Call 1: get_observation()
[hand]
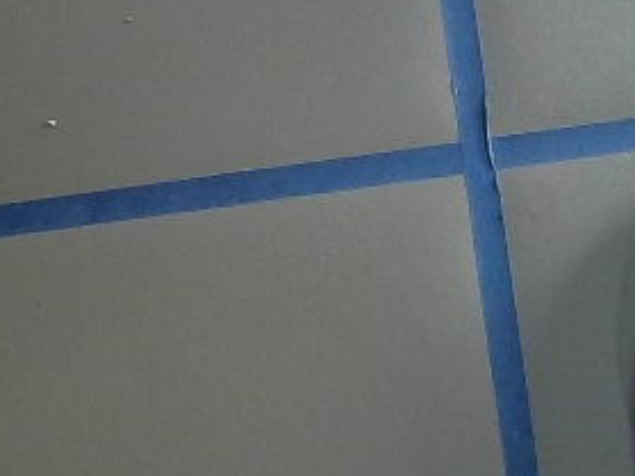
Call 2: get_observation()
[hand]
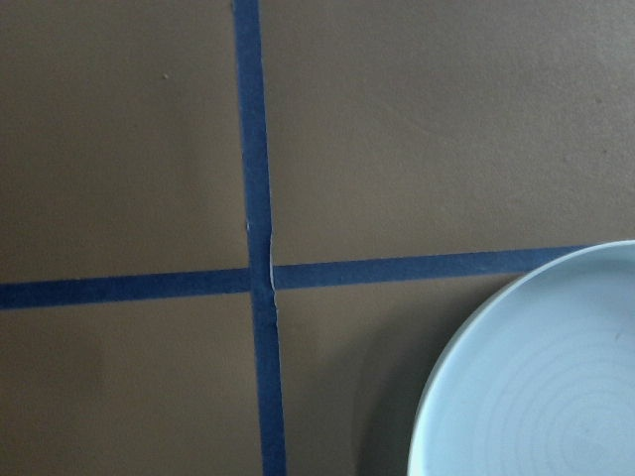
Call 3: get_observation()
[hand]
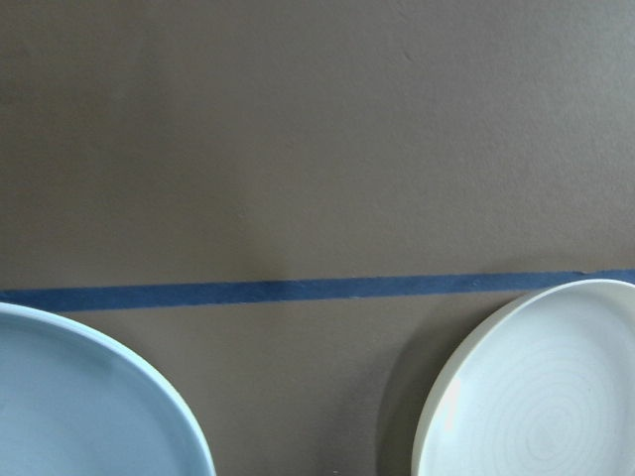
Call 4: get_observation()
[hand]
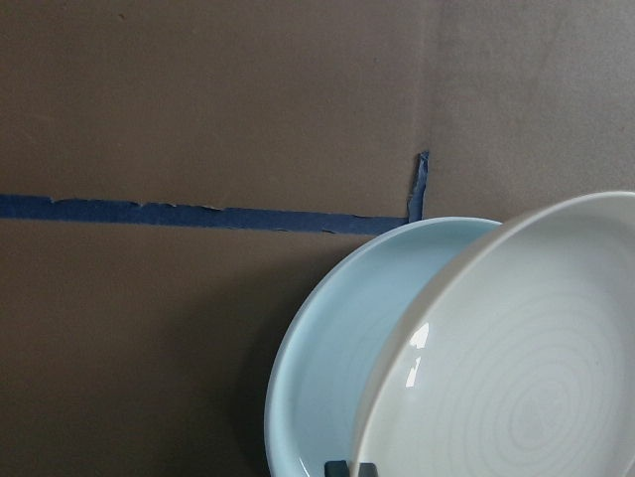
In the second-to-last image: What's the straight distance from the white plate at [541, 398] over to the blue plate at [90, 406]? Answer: I get 0.238 m.
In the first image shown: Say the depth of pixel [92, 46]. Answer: Close to 0.318 m.
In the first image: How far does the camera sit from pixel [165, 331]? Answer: Roughly 0.323 m.
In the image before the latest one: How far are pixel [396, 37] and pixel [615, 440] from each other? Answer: The distance is about 0.277 m.
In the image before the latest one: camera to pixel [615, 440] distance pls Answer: About 0.294 m.
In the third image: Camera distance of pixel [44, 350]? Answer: I'd say 0.174 m.
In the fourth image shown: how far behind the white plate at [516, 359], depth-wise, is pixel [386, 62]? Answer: Pixel [386, 62] sits 0.044 m further back.
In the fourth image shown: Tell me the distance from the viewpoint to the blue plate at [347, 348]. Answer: Somewhere near 0.224 m.
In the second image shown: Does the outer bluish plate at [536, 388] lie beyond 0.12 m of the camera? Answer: yes
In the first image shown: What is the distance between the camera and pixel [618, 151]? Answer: Around 0.344 m.
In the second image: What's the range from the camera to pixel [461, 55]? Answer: Its depth is about 0.192 m.
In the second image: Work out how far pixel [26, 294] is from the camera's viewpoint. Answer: 0.180 m, roughly.
